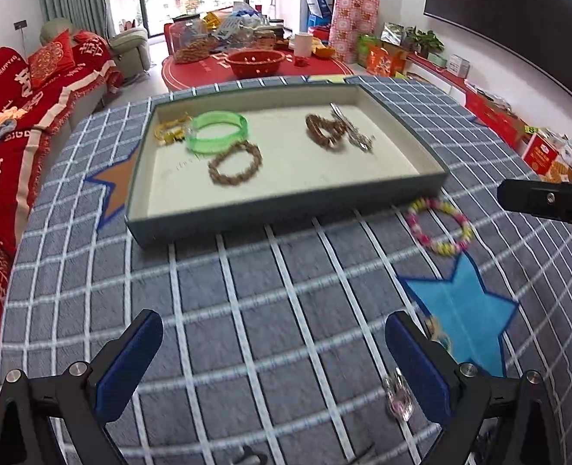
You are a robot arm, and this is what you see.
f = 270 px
The image puts the surface at <130, 383> at a depth of 3 inches.
The real-world distance between the surface at <375, 33> and the surface at <329, 103> is approximately 102 inches.
The depth at the surface at <446, 285> is 7 inches.
The camera is separated from the surface at <329, 103> by 14 inches.
